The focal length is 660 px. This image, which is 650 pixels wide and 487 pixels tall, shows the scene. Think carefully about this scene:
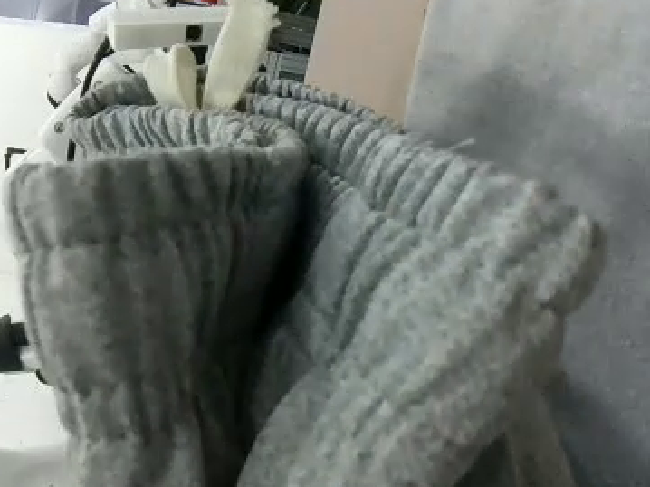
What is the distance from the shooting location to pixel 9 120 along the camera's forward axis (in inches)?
152.08

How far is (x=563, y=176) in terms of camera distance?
227 mm

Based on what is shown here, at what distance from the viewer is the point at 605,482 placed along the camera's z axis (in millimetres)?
176

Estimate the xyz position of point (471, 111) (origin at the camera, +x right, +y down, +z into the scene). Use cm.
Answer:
(7.1, -6.3, 30.5)

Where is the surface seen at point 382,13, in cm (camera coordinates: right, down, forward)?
(4.5, -16.9, 46.2)

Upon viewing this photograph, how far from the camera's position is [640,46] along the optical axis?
7.43 inches

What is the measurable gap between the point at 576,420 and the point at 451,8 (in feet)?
0.698

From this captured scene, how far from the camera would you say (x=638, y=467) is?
165 millimetres

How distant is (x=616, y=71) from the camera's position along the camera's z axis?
201 millimetres

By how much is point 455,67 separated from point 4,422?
3853mm

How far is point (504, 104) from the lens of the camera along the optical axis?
0.274 metres

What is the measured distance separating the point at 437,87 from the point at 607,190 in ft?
0.523

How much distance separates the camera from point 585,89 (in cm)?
21.8

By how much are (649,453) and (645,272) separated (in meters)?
0.052

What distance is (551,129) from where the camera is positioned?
9.32 inches

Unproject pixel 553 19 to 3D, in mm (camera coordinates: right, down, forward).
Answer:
(92, -89, 240)
